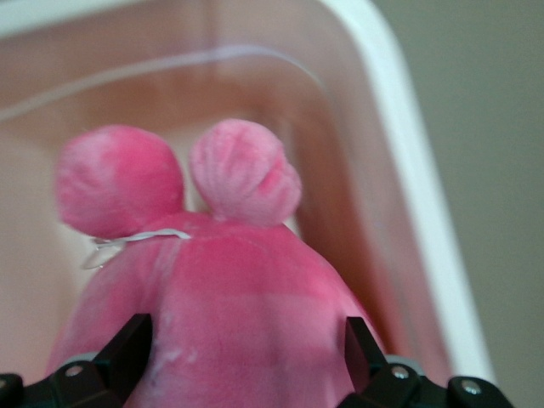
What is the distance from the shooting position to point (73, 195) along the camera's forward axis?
0.159 m

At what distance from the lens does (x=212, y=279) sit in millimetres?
153

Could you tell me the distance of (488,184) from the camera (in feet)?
0.862

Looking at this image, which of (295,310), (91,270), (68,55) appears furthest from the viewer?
(91,270)

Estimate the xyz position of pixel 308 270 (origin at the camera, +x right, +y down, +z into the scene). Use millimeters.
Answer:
(17, 32, 161)

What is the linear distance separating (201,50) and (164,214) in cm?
10.2

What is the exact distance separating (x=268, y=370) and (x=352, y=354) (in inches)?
1.41

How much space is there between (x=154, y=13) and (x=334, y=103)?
10.7cm

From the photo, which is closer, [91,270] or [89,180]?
[89,180]

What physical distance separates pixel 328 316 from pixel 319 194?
10.6 cm

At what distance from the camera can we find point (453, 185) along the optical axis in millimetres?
262

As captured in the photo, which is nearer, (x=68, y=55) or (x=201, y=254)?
(x=201, y=254)

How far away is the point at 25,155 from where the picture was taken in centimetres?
20.8

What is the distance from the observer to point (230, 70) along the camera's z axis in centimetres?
21.7

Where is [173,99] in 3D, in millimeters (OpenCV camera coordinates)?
(-70, -74, 230)

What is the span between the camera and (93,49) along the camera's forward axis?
18.4 centimetres

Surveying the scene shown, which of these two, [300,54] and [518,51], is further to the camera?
[518,51]

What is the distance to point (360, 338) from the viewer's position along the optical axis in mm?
127

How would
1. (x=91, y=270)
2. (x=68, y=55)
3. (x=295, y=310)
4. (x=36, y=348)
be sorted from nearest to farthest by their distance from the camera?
(x=295, y=310) < (x=68, y=55) < (x=36, y=348) < (x=91, y=270)

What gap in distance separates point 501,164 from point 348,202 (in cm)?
15.1

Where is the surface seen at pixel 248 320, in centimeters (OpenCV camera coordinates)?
(-1.1, 5.1, 14.5)

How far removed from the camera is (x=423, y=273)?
0.141m

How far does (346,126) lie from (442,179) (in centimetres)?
13.2
